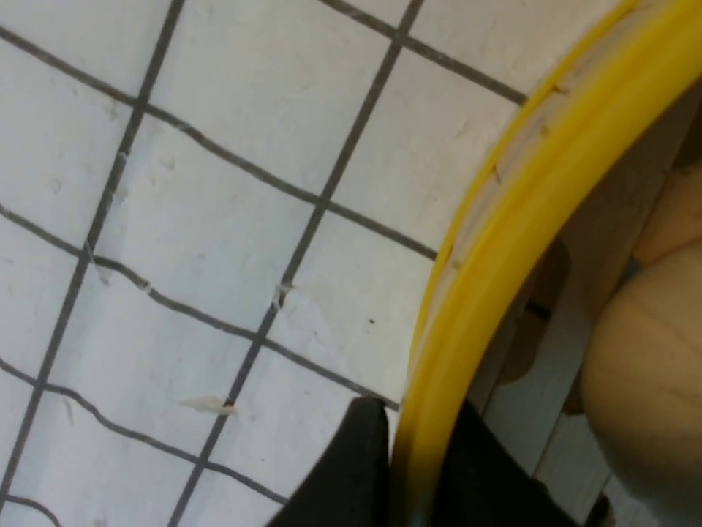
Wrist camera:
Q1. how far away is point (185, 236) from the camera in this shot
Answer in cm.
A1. It's about 16 cm away.

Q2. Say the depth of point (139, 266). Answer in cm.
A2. The camera is 16 cm from point (139, 266).

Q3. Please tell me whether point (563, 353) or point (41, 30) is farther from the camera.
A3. It would be point (41, 30).

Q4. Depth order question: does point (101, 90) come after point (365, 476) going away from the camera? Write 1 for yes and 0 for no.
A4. 1

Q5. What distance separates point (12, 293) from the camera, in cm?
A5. 17 cm from the camera.

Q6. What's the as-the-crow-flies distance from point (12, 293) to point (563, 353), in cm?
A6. It's about 14 cm.

